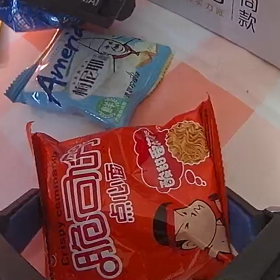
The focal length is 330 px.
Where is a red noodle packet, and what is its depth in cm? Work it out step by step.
Pixel: (130, 206)
Opposite edges: (43, 214), (225, 186)
Apparent size = sqrt((225 - 43)^2 + (214 - 186)^2) = 184 px
True size ≈ 7.5 cm
Distance from the camera = focal length * true size / apparent size = 330 * 7.5 / 184 = 13.5 cm
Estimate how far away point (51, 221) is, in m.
0.125
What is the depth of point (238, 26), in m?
0.191
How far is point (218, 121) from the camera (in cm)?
18.0
